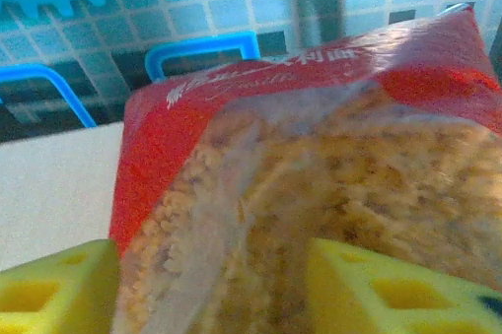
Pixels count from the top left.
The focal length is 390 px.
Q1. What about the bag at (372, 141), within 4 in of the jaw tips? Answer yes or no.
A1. Yes

